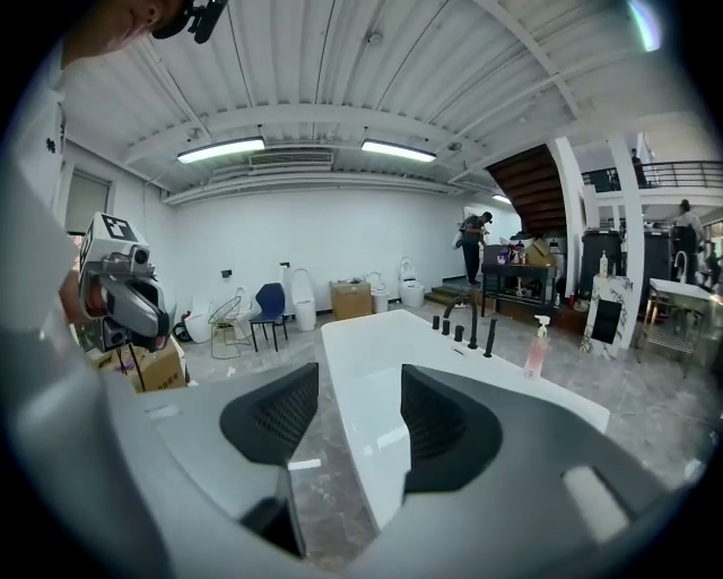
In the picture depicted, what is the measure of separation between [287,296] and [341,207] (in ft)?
6.853

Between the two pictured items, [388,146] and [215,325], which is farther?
[215,325]

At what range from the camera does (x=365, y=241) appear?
11.523ft

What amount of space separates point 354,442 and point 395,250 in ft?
11.940

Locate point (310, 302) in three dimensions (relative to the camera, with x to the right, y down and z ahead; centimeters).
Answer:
(-81.5, 29.5, 265.6)

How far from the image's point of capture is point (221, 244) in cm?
271.0

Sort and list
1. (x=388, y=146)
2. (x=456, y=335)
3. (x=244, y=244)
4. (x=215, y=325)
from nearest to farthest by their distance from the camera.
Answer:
(x=456, y=335), (x=388, y=146), (x=215, y=325), (x=244, y=244)

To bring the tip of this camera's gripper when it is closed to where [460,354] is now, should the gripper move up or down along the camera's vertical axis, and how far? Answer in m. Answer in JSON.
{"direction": "down", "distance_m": 0.333}

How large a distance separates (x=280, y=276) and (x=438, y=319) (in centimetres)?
285.0

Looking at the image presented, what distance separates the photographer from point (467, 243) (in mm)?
3223

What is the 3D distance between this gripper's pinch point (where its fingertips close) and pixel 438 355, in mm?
1056

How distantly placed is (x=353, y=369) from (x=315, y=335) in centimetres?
141.8

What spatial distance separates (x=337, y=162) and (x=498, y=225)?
544.7 cm

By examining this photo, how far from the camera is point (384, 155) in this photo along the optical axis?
270.3 centimetres

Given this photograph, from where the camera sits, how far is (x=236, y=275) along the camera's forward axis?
2868 millimetres

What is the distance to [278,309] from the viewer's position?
2314 mm

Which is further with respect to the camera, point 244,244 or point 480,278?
point 480,278

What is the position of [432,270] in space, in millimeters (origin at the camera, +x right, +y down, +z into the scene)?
(1764, -328, 4072)

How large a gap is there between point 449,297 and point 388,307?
4.257 ft

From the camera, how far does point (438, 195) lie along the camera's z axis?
390.8cm

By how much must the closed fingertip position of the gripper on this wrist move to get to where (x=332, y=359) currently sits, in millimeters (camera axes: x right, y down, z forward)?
(-143, 341, 743)

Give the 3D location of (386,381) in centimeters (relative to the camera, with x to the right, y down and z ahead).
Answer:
(18.1, 68.8, 110.3)

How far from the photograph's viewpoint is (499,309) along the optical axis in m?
2.501

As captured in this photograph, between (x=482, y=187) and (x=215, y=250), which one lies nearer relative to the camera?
(x=215, y=250)

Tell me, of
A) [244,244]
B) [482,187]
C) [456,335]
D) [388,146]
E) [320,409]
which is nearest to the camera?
[456,335]

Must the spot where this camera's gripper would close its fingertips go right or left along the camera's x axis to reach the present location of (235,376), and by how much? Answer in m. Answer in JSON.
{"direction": "left", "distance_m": 1.359}

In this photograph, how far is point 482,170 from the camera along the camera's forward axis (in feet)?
8.669
